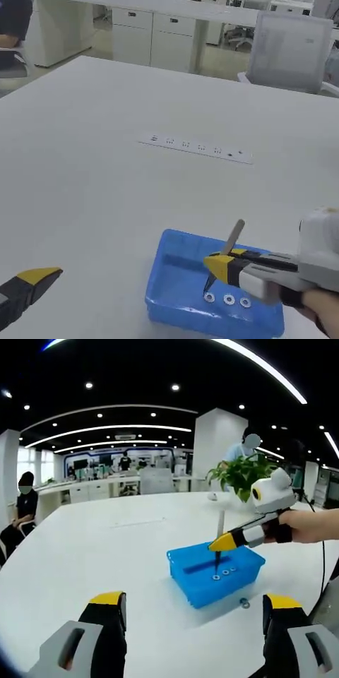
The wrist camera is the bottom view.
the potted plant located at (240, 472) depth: 0.68 meters.
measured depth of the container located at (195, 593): 0.19 meters.
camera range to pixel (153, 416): 3.90 meters.
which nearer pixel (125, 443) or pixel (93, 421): Pixel (93, 421).
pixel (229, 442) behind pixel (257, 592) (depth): 2.85 meters.
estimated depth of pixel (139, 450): 5.18 meters.
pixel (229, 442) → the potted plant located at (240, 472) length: 2.94 meters.
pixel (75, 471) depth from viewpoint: 4.89 meters.
